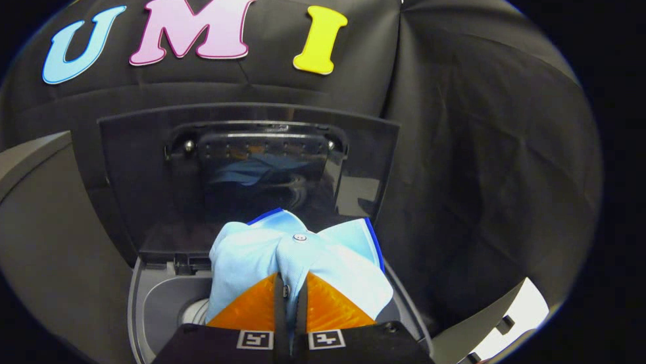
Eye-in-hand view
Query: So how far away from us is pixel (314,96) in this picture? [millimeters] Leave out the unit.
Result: 679
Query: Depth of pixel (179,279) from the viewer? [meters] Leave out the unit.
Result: 0.216
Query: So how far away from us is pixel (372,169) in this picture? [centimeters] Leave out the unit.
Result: 27.4
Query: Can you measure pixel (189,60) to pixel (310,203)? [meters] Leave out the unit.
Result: 0.573
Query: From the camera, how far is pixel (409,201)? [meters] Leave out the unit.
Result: 0.803
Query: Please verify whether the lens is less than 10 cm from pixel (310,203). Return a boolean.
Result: False
